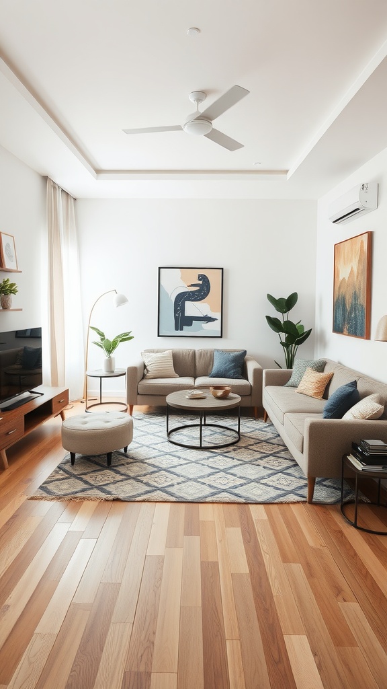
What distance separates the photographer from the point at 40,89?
132 inches

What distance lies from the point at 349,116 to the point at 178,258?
3338 millimetres

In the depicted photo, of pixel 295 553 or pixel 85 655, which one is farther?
pixel 295 553

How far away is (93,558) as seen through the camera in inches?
96.3

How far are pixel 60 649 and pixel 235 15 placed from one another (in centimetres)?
313

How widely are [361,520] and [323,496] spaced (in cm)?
36

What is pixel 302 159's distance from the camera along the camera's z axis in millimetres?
4613

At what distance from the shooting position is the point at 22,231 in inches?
194

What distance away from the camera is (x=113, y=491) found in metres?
3.29

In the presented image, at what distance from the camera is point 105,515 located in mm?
2957

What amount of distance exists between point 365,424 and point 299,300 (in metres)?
3.56

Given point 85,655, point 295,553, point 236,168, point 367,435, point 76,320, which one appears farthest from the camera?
point 76,320

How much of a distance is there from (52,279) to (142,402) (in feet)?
6.14

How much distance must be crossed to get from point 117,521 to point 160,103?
3.08m

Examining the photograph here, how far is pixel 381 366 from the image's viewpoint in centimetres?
408

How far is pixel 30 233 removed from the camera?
5176 millimetres

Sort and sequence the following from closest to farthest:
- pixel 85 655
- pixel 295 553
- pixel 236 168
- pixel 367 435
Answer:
pixel 85 655 < pixel 295 553 < pixel 367 435 < pixel 236 168

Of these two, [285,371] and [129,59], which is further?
[285,371]

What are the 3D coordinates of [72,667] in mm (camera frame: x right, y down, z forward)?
(-440, 1177, 1683)

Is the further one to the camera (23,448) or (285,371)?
(285,371)

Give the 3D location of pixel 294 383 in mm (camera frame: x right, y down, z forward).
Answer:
(1125, 437, 5137)

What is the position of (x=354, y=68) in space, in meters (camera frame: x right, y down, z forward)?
(1.05, -1.79, 3.01)

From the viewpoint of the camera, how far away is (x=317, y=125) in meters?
3.98
